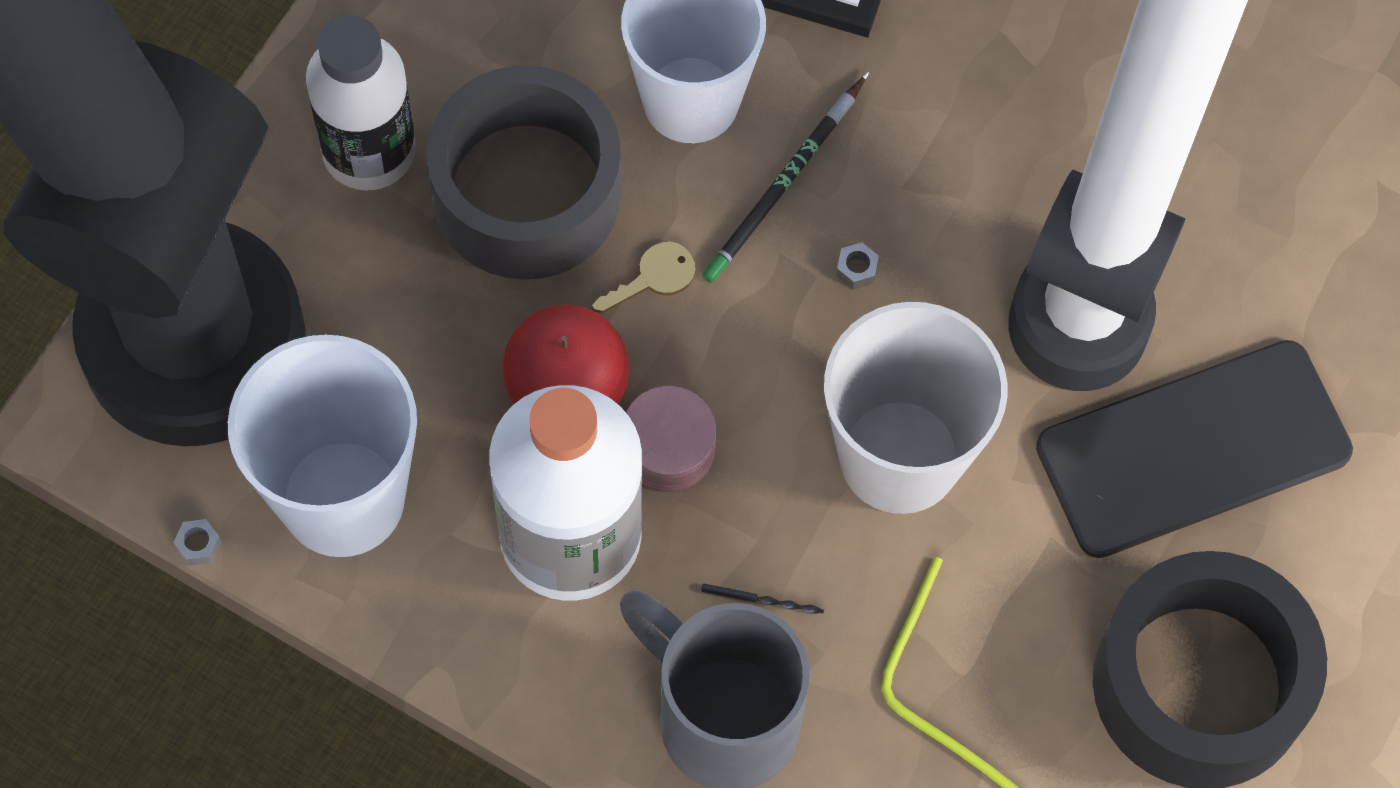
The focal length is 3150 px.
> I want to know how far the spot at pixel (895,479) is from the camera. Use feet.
The distance between the camera and the spot at pixel (895,479) comes out to 4.8 feet.
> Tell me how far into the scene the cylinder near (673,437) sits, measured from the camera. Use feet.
The camera sees the cylinder near (673,437) at a depth of 5.0 feet.
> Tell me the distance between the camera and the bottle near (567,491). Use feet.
Relative to the camera, the bottle near (567,491) sits at a depth of 4.6 feet.
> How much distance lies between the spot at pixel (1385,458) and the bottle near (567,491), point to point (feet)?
The distance from the spot at pixel (1385,458) to the bottle near (567,491) is 1.4 feet.
